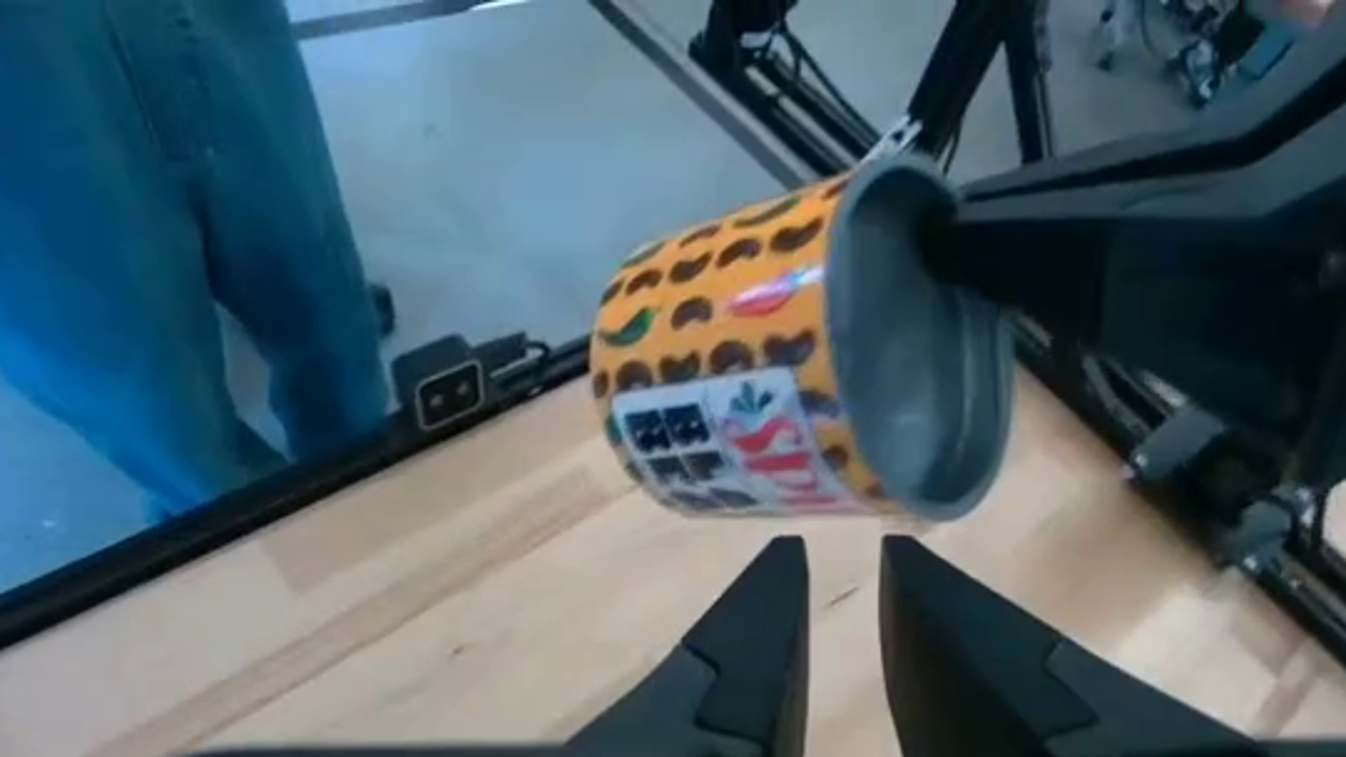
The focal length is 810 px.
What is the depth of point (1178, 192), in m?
0.134
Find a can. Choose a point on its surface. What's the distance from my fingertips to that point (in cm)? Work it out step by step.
Where the fingertips would meet: at (838, 582), depth ≈ 10.9 cm
Can: at (802, 382), depth ≈ 13.1 cm
Ahead = object depth − fingertip depth = 13.1 − 10.9 = 2.2 cm
Right of the fingertips ≈ -0.4 cm
Down from the fingertips ≈ -2.9 cm
Straight-line distance = √(ahead² + right² + down²) = √(2.2² + (-0.4)² + (-2.9)²) = 3.7 cm
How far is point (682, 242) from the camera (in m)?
0.157
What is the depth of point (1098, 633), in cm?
56.2
